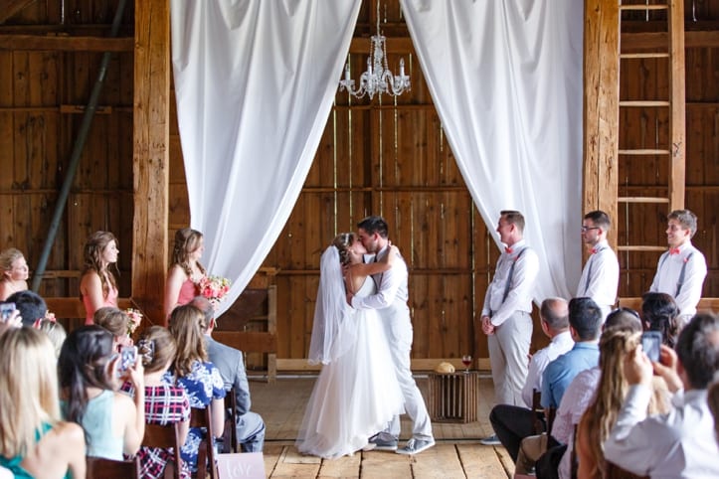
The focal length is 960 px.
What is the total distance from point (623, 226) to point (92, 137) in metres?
6.12

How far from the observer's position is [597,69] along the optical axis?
6.80 metres

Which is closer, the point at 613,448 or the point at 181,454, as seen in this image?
the point at 613,448

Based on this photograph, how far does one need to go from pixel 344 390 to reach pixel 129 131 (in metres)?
5.71

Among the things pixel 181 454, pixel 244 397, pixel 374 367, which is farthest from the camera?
pixel 374 367

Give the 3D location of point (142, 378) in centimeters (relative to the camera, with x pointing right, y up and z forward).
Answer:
(-81, -52, 359)

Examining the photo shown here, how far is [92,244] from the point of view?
6148 mm

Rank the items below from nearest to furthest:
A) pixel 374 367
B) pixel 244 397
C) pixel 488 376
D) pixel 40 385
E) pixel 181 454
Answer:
pixel 40 385, pixel 181 454, pixel 244 397, pixel 374 367, pixel 488 376

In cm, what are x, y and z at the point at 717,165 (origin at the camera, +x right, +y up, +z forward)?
(402, 83, 1081)

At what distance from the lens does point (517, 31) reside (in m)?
6.90

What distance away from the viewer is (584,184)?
6832 mm

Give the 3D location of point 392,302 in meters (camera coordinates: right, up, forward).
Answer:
(0.23, -0.44, 6.71)

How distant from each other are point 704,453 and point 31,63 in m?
9.86

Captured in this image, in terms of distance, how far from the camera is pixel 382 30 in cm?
1088

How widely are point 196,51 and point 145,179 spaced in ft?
3.25

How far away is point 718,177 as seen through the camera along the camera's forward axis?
10805 mm

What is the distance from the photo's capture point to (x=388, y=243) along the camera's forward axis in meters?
6.74

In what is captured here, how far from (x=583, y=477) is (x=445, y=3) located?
4167mm

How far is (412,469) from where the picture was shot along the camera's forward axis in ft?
20.1

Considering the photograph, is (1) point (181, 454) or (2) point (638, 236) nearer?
(1) point (181, 454)

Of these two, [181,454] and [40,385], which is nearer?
[40,385]

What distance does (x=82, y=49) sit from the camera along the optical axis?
896 centimetres

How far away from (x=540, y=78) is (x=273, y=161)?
200 centimetres
